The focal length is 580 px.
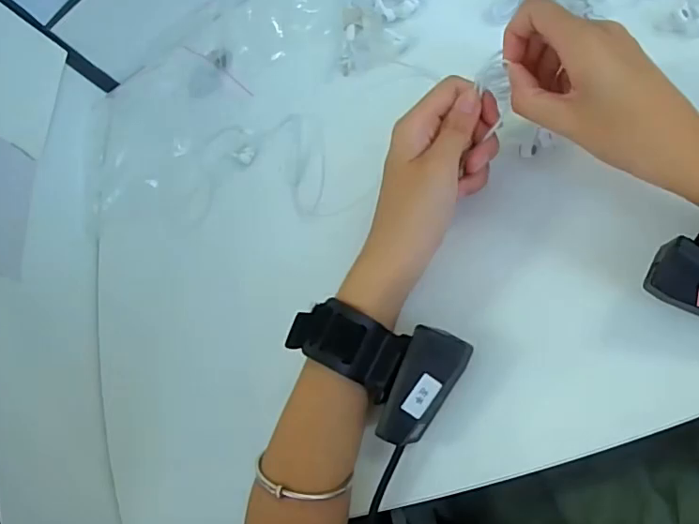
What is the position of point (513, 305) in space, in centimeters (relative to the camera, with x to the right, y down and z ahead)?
(9.4, 2.6, 32.3)

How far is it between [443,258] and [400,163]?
7.1 cm

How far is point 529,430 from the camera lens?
0.302 meters

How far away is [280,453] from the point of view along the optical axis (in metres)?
0.312

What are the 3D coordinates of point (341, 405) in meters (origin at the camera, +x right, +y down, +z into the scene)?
(-0.007, 0.080, 0.322)

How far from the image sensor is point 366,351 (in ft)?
1.005

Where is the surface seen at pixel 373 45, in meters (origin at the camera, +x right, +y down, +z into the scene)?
(0.010, -0.166, 0.428)

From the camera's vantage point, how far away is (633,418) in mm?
279

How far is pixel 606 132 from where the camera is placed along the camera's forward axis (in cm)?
25.6

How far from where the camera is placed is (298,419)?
31.7 centimetres

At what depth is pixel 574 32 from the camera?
248mm

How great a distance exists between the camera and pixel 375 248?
1.022 feet

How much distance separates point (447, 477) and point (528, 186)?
0.595 feet

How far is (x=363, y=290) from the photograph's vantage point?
0.311 meters
